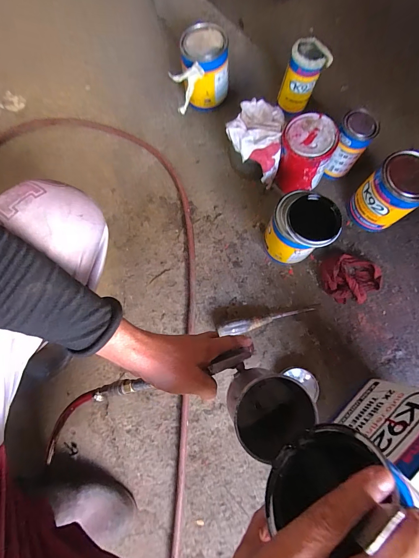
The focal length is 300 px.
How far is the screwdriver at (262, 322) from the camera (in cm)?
59.3
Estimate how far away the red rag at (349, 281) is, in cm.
61.8
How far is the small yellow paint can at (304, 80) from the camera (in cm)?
66.6
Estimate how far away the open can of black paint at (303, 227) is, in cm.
58.2
